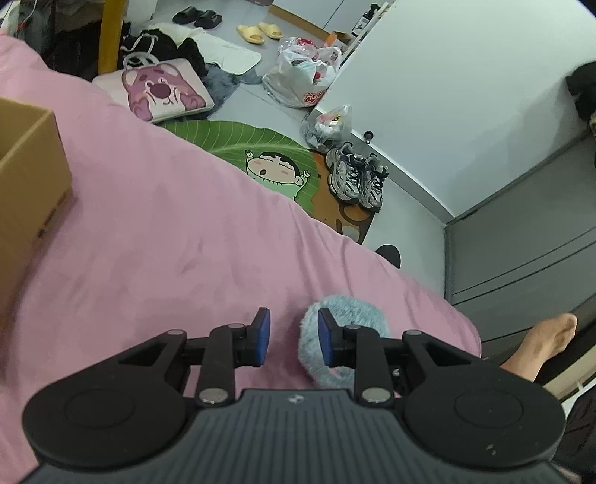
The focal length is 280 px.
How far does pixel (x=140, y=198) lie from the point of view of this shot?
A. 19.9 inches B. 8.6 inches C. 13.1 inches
B. 8.6 inches
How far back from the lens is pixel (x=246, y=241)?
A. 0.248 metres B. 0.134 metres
A. 0.248 metres
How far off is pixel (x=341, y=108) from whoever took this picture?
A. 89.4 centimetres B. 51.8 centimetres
A. 89.4 centimetres
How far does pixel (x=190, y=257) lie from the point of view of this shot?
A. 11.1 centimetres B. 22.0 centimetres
B. 22.0 centimetres
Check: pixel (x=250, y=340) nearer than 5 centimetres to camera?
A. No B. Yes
A. No
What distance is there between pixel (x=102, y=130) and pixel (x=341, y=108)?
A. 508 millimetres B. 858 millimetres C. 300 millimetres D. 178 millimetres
B. 858 millimetres
